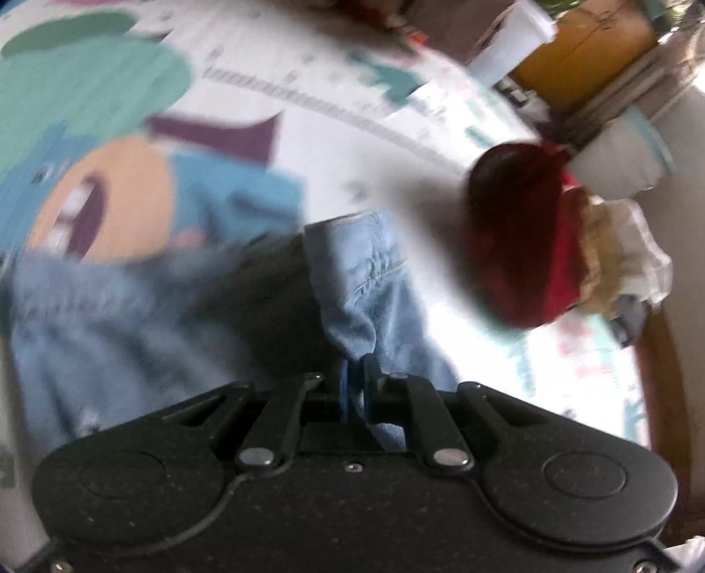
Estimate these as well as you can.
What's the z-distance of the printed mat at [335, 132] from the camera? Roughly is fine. 0.32 m
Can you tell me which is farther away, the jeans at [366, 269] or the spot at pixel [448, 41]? the spot at pixel [448, 41]
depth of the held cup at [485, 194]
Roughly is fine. no held cup visible
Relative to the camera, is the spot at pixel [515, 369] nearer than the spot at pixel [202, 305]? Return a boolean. false
